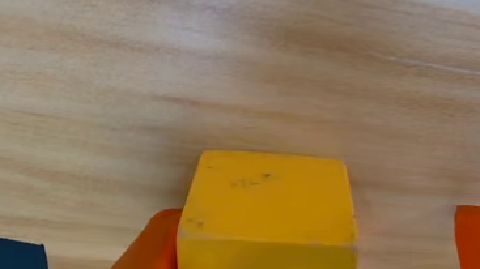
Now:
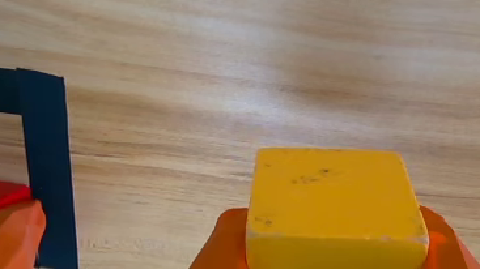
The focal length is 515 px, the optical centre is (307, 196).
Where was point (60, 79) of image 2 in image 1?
[40, 247]
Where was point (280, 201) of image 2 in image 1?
moved
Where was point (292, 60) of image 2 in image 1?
hidden
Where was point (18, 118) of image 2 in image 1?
out of view
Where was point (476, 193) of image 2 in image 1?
out of view
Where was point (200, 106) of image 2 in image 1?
out of view
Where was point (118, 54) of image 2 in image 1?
[116, 218]
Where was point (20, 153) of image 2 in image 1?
out of view
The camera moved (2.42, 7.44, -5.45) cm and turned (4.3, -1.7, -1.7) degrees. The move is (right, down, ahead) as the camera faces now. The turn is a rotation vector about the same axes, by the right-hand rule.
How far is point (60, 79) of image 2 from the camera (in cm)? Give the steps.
Match in image 1: (40, 247)
Lens distortion: small
Corrected for the turn = (40, 247) rotated by (-4.3, 1.7, 1.7) degrees = (55, 278)
Shift in y = 278 - 79 = 199 px
Pixels from centre = 278 - 196 = 82 px
Depth = (focal length * move down - pixels from centre * move ahead) / shift = (515 * 7.44 - 82 * (-5.45)) / 199 = (3831.6 - (-446.9)) / 199 = 4278.5 / 199 = 21.5 cm
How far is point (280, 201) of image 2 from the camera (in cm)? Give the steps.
Match in image 1: it moved, so can't triangulate
Depth by eye: about 12.1 cm
